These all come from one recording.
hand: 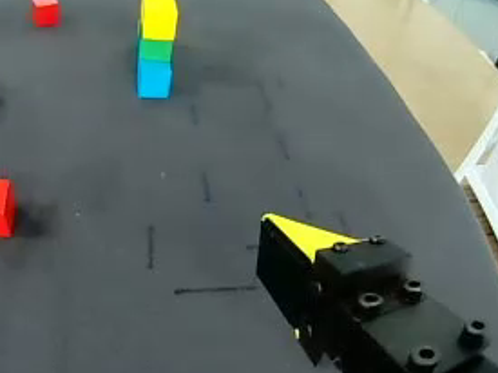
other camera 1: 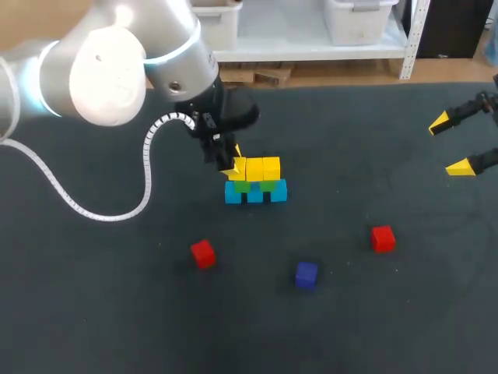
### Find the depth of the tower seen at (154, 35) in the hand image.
Roughly 32.2 centimeters.

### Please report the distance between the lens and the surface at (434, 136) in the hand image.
Roughly 190.6 centimeters.

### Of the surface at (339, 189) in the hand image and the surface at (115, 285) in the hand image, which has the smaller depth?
The surface at (115, 285) in the hand image.

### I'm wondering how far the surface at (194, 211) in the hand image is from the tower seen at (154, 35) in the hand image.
Roughly 16.5 centimeters.

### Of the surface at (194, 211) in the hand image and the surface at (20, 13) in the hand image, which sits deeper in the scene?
The surface at (20, 13) in the hand image.

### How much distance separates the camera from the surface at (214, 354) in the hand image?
Roughly 22.8 centimeters.

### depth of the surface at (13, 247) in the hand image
Roughly 22.4 centimeters.

